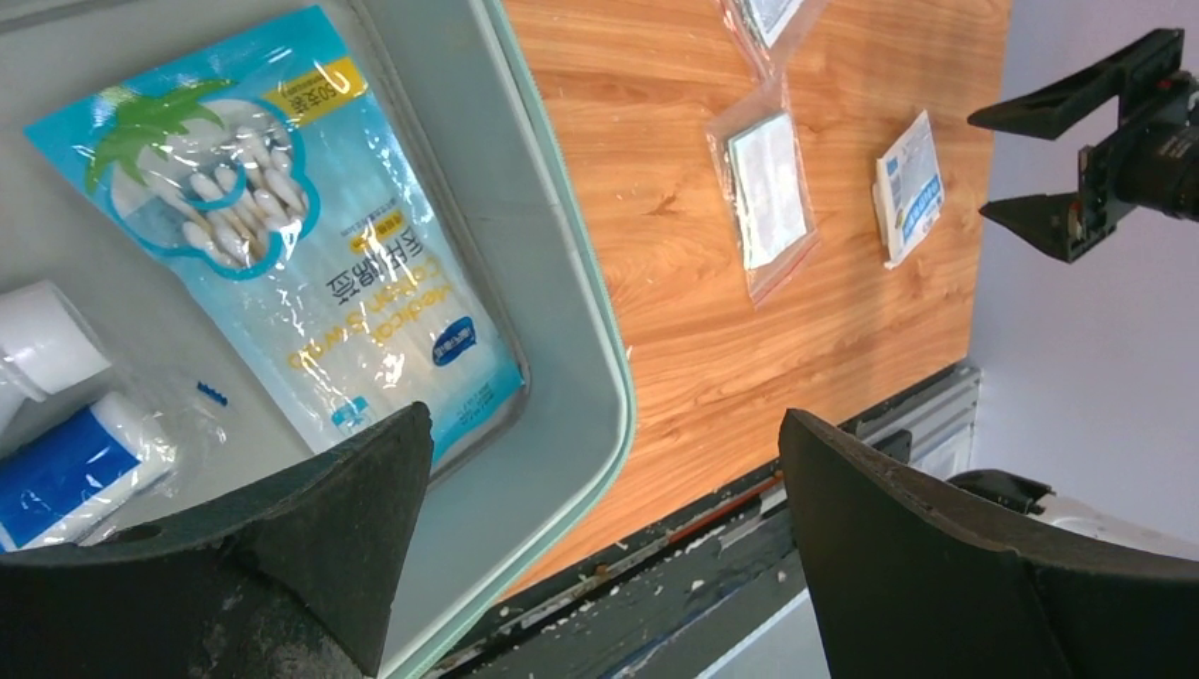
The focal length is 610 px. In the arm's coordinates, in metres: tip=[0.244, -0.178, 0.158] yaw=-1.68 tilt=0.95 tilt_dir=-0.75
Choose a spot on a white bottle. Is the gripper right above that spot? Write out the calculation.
White bottle: at (102, 456)
Spot straight below the gripper: (404, 342)
Error right in the image: about -0.097 m
Error up in the image: about -0.021 m
Image right, in the arm's axes = (cos(yaw), sin(yaw)) = (cos(-1.68), sin(-1.68)) = (-0.109, -0.994)
Image up, in the arm's axes = (-sin(yaw), cos(yaw)) = (0.994, -0.109)
Move = error right * image right + error up * image up = -0.097 * (-0.109, -0.994) + (-0.021) * (0.994, -0.109) = (-0.010, 0.099) m
New position = tip + move = (0.244, -0.178) + (-0.010, 0.099) = (0.234, -0.079) m
Length of the move = sqrt((-0.010)^2 + 0.099^2) = 0.100 m
Lined up (within 0.02 m)? 0.100 >= 0.02, so no
